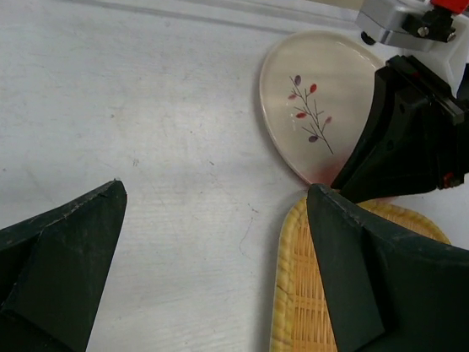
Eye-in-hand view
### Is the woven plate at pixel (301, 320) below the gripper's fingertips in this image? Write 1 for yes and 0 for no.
1.

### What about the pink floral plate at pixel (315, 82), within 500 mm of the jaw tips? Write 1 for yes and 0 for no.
1

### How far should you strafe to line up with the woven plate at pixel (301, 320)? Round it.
The lateral move that lines the hand up with the woven plate at pixel (301, 320) is 7 cm right.

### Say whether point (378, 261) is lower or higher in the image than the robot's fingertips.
In the image, point (378, 261) appears lower than the robot's fingertips.

